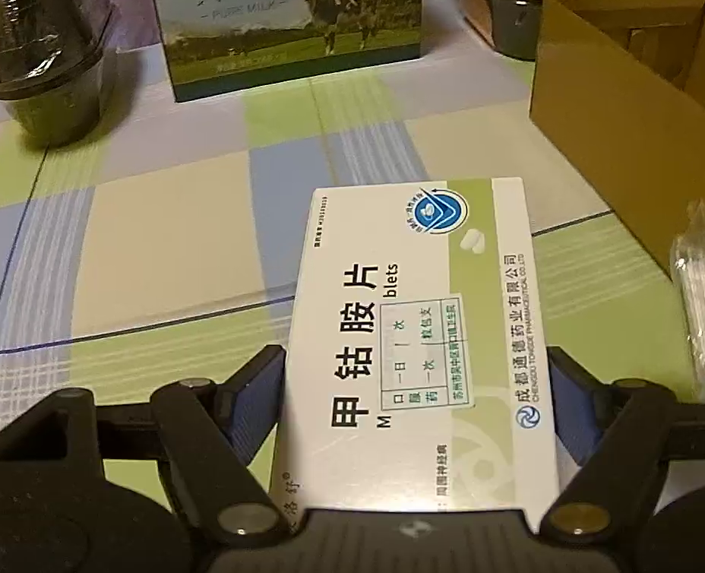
**Question:** Report the depth value at the medicine box seen at 418,337.
[A] 346 mm
[B] 146 mm
[C] 225 mm
[D] 95 mm
**Answer:** B

**Question:** Calculate the distance from the point at 259,233 to the medicine box seen at 418,337.
[A] 289 mm
[B] 498 mm
**Answer:** A

**Question:** How much distance separates the camera from the point at 259,233?
[A] 1050 mm
[B] 662 mm
[C] 418 mm
[D] 263 mm
**Answer:** C

**Question:** Estimate how far from the lens the tabletop seen at 137,223 is.
[A] 431 mm
[B] 728 mm
[C] 1228 mm
[D] 2073 mm
**Answer:** A

